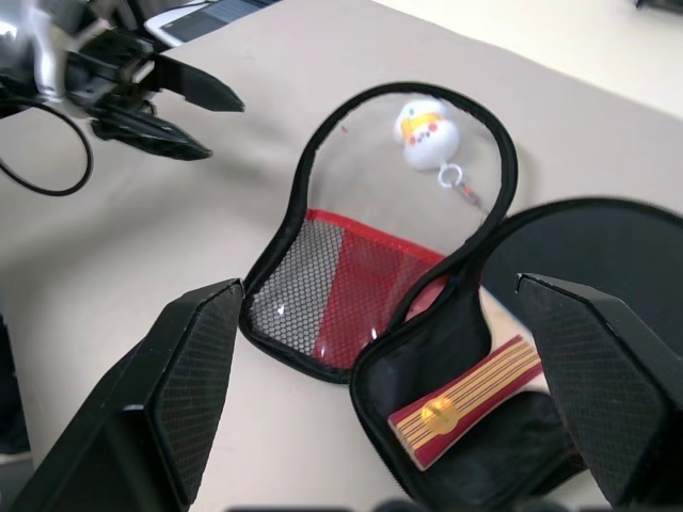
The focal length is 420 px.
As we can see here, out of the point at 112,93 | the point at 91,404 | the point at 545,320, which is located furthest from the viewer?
the point at 112,93

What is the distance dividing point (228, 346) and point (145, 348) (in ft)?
0.084

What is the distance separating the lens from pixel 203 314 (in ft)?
0.258

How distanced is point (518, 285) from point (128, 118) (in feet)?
0.906

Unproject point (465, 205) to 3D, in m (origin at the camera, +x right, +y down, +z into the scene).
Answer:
(0.111, -0.044, 0.358)

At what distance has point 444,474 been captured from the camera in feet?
0.775

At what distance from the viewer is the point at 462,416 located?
240 mm

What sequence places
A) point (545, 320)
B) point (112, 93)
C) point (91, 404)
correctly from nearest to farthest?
point (91, 404), point (545, 320), point (112, 93)

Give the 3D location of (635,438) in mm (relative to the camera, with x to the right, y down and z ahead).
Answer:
(46, 28, 64)

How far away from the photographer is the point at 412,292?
30.0 centimetres

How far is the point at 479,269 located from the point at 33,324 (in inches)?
14.02

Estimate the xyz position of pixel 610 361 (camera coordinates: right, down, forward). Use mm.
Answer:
(46, 18, 70)

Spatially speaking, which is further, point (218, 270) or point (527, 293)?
point (218, 270)

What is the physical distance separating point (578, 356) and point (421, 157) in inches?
12.62

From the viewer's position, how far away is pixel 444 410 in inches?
9.51

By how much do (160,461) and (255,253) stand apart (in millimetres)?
299

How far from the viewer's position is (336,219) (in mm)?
341

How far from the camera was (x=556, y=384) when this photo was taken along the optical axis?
8.8cm

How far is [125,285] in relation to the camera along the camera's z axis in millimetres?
353

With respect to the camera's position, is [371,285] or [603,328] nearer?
[603,328]

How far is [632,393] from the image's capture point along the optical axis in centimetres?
6.5

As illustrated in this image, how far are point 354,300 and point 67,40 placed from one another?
25.7cm

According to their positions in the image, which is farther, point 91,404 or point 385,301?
point 385,301
